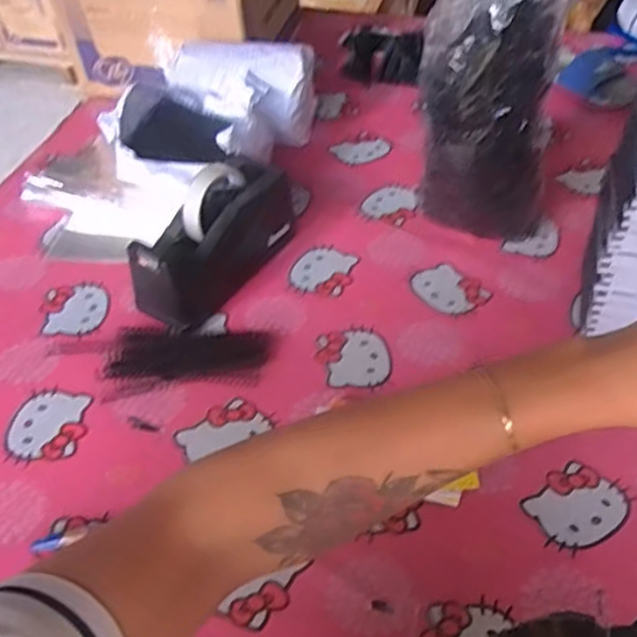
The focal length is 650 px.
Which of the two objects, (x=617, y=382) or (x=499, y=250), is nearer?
(x=617, y=382)

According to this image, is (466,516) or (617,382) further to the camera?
(466,516)

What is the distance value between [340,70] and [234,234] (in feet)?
1.967

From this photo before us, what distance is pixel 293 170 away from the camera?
0.926 metres

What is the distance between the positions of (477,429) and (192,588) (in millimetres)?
158

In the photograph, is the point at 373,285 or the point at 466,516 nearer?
the point at 466,516

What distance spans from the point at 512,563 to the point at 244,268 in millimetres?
433

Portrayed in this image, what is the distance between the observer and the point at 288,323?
717mm

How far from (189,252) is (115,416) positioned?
7.25 inches

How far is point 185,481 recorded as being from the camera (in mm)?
320

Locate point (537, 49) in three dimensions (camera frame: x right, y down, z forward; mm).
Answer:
(208, -252, 629)

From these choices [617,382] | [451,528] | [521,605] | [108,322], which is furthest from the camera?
[108,322]

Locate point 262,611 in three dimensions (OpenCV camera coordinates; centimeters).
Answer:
(-4.3, 22.7, 49.0)

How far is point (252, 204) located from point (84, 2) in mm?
529

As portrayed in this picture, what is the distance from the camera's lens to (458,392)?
32.7 cm

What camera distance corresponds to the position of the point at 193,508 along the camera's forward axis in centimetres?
31.0

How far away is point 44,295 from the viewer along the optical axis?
776 mm

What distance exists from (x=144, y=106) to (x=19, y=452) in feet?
1.662

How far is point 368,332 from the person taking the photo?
70.5 centimetres

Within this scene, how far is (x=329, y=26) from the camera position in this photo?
126.4 cm

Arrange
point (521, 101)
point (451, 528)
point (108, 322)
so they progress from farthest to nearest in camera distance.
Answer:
point (108, 322) > point (521, 101) > point (451, 528)

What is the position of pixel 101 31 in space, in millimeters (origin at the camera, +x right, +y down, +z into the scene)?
(-321, -426, 1051)

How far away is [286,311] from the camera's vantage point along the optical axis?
73.2 cm
